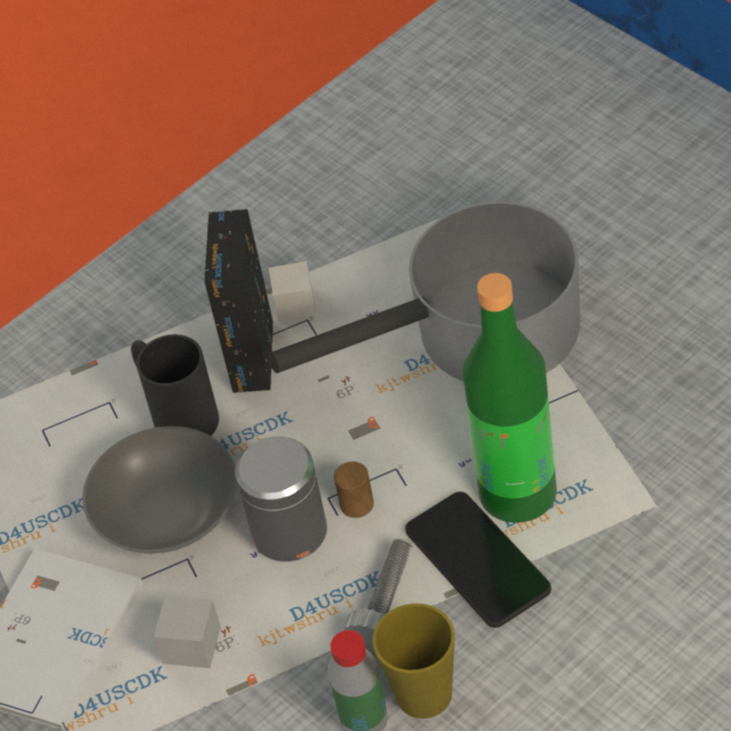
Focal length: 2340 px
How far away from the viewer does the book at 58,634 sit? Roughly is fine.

About 2.2 meters

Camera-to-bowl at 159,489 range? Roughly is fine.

About 2.3 meters

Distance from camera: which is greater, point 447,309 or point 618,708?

Point 447,309

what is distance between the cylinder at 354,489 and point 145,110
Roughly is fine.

About 1.5 meters

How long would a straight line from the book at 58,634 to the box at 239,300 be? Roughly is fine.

About 0.4 meters

